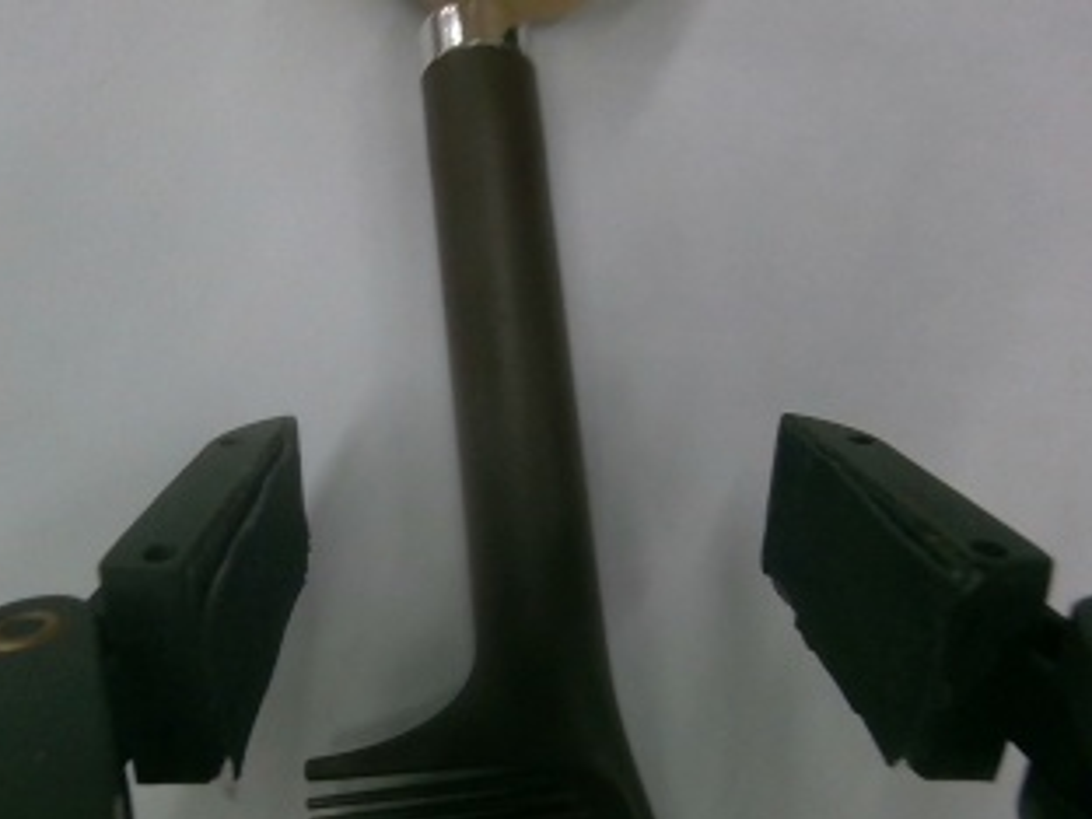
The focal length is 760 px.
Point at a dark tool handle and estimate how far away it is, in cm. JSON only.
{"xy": [537, 589], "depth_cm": 10.7}
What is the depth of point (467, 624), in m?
0.120
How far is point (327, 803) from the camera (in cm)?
10.6
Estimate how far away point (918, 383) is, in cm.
13.0
